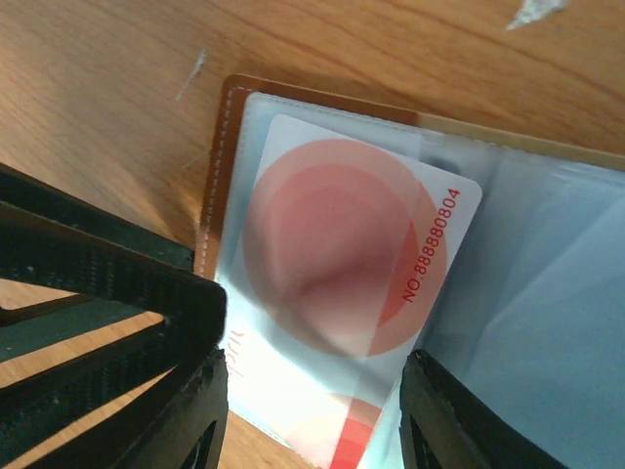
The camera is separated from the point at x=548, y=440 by 91 mm.
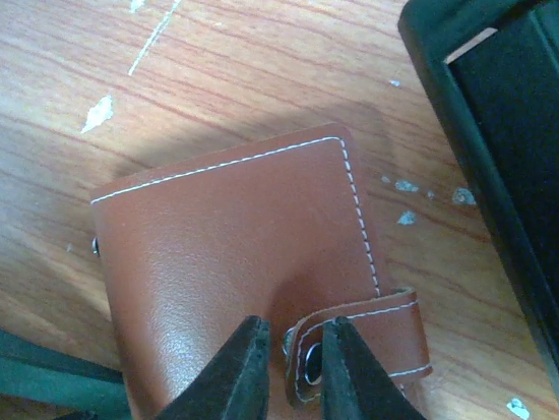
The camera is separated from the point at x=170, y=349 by 122 mm.
